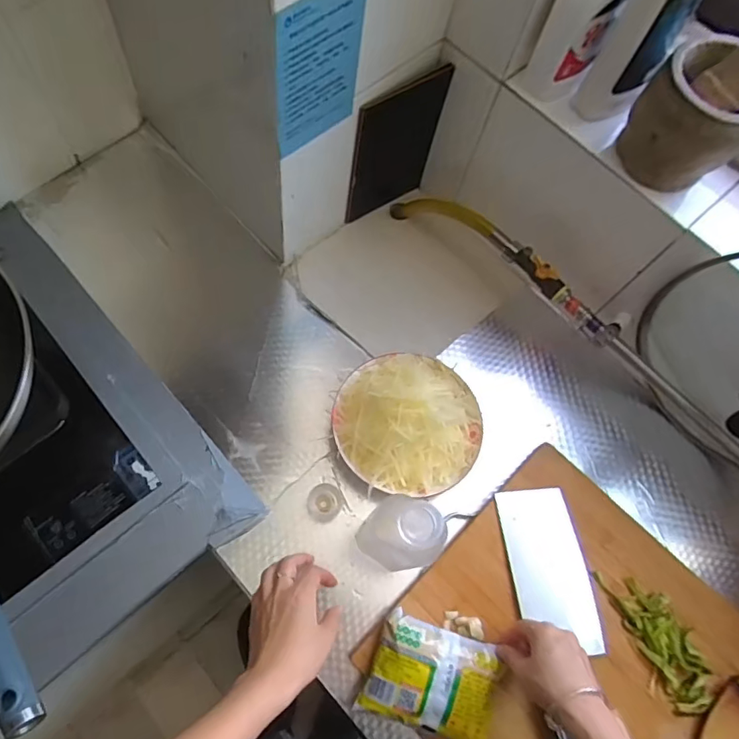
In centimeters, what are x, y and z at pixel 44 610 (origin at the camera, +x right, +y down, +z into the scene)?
(-35.8, 26.6, 52.1)

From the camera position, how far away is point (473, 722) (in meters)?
0.510

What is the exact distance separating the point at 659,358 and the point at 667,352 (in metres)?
0.014

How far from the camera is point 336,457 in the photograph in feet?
2.124

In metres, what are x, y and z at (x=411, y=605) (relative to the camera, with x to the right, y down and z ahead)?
(0.047, 0.269, 0.577)

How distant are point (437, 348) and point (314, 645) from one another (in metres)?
0.436

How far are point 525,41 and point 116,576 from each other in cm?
72.2

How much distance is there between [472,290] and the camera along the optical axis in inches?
30.58

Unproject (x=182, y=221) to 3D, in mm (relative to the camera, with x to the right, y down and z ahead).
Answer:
(-301, -233, 839)

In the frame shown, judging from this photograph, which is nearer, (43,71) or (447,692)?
(447,692)

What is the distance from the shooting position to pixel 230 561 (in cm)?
58.0

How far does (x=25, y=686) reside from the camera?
341 millimetres

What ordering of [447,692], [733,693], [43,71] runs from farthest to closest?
[43,71] > [733,693] > [447,692]

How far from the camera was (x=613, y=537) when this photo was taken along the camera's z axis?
63.6 cm

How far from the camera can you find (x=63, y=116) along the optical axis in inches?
28.40

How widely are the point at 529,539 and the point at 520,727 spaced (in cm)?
19.7

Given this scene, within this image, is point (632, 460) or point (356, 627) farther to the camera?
point (632, 460)

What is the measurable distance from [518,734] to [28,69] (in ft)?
3.140

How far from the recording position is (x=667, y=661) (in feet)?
1.895

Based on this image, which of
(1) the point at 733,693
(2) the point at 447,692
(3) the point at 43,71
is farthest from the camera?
(3) the point at 43,71

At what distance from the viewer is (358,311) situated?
766 millimetres

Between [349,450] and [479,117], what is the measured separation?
43.0cm

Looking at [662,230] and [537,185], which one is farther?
[537,185]
